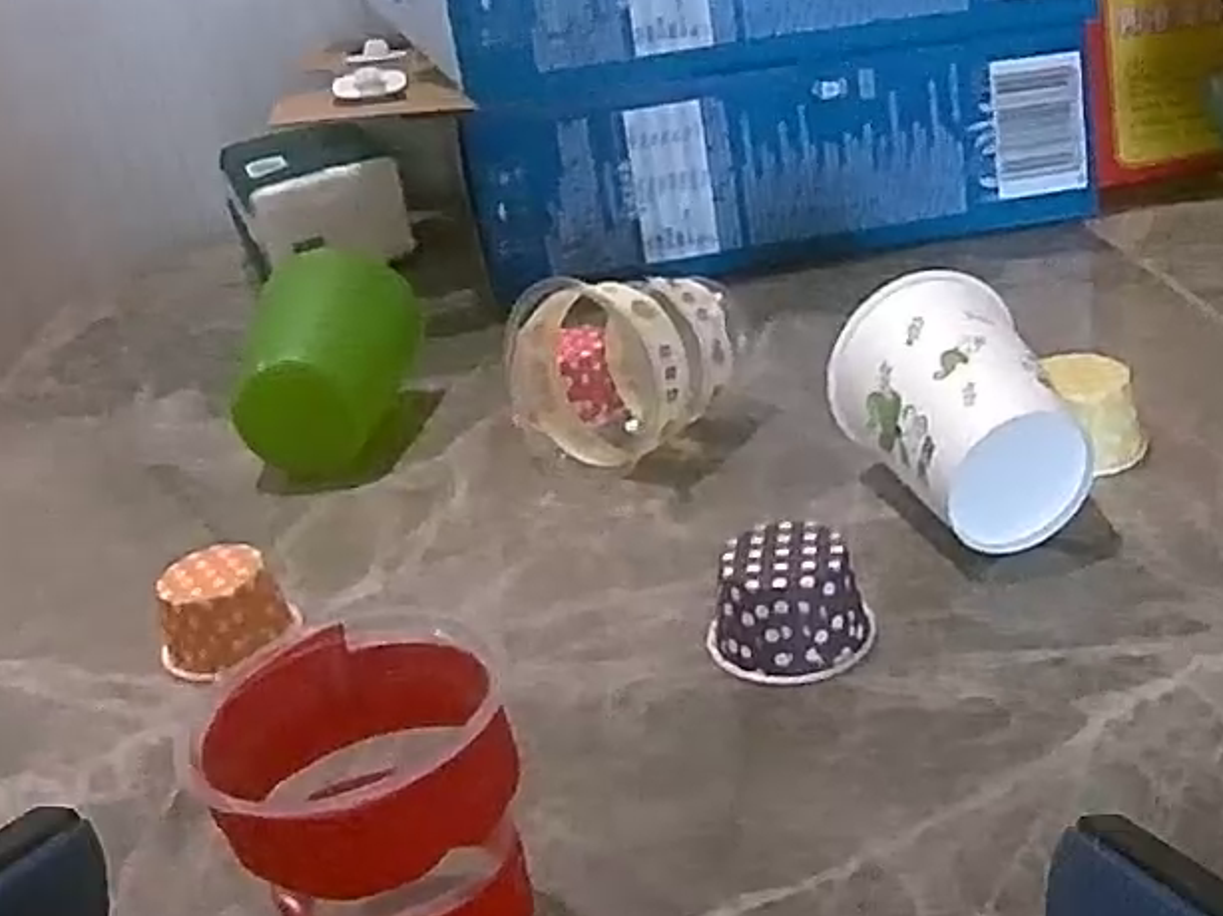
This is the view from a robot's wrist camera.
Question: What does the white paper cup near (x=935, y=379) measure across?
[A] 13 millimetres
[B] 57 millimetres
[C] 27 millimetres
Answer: [B] 57 millimetres

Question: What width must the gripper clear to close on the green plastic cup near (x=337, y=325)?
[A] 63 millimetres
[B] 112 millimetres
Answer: [A] 63 millimetres

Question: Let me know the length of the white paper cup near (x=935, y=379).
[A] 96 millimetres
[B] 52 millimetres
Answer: [A] 96 millimetres

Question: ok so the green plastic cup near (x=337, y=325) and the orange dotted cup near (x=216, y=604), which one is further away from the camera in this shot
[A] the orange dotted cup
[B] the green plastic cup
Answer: [B] the green plastic cup

